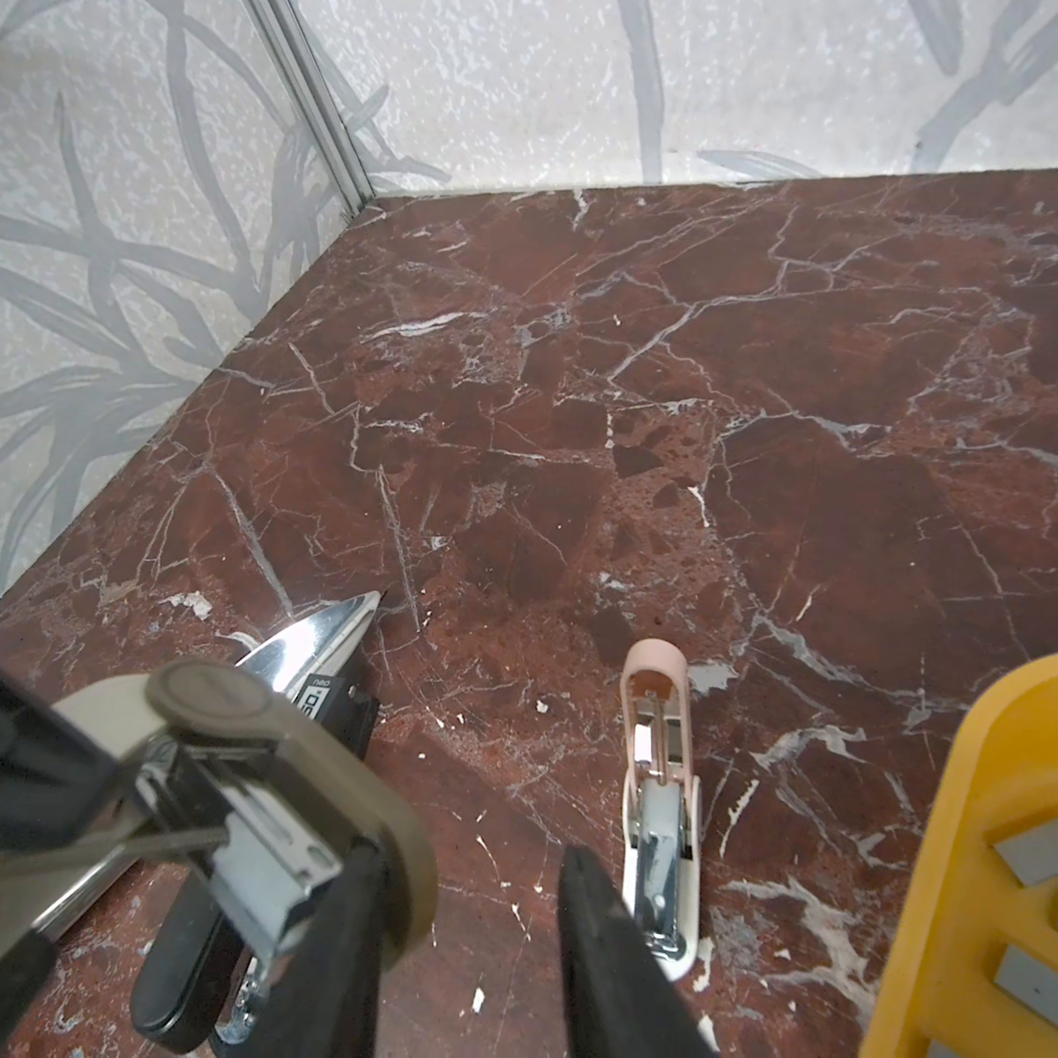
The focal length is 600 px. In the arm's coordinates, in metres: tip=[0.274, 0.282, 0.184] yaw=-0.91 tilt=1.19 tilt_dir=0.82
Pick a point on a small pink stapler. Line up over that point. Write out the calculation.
Small pink stapler: pixel (656, 824)
Spot straight below the gripper: (634, 979)
Error right in the image ≈ 0.020 m
Error up in the image ≈ 0.044 m
Image right, in the arm's axes = (cos(yaw), sin(yaw)) = (cos(-0.91), sin(-0.91)) = (0.614, -0.790)
Image up, in the arm's axes = (-sin(yaw), cos(yaw)) = (0.790, 0.614)
Move = error right * image right + error up * image up = 0.020 * (0.614, -0.790) + 0.044 * (0.790, 0.614) = (0.047, 0.011) m
Target = tip + move = (0.274, 0.282) + (0.047, 0.011) = (0.321, 0.293) m
Distance to move = sqrt(0.047^2 + 0.011^2) = 0.048 m
Already lined up (within 0.02 m)? 0.048 >= 0.02, so no
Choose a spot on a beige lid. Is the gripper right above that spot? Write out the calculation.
Beige lid: pixel (318, 762)
Spot straight below the gripper: (634, 979)
Error right in the image ≈ -0.022 m
Error up in the image ≈ 0.017 m
Image right, in the arm's axes = (cos(yaw), sin(yaw)) = (cos(-0.91), sin(-0.91)) = (0.614, -0.790)
Image up, in the arm's axes = (-sin(yaw), cos(yaw)) = (0.790, 0.614)
Move = error right * image right + error up * image up = -0.022 * (0.614, -0.790) + 0.017 * (0.790, 0.614) = (0.000, 0.028) m
Target = tip + move = (0.274, 0.282) + (0.000, 0.028) = (0.274, 0.310) m
Distance to move = sqrt(0.000^2 + 0.028^2) = 0.028 m
Lined up (within 0.02 m)? 0.028 >= 0.02, so no
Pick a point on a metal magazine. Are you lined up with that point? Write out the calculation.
Metal magazine: pixel (272, 864)
Spot straight below the gripper: (634, 979)
Error right in the image ≈ -0.024 m
Error up in the image ≈ 0.001 m
Image right, in the arm's axes = (cos(yaw), sin(yaw)) = (cos(-0.91), sin(-0.91)) = (0.614, -0.790)
Image up, in the arm's axes = (-sin(yaw), cos(yaw)) = (0.790, 0.614)
Move = error right * image right + error up * image up = -0.024 * (0.614, -0.790) + 0.001 * (0.790, 0.614) = (-0.014, 0.020) m
Target = tip + move = (0.274, 0.282) + (-0.014, 0.020) = (0.260, 0.302) m
Distance to move = sqrt((-0.014)^2 + 0.020^2) = 0.024 m
Lined up (within 0.02 m)? 0.024 >= 0.02, so no
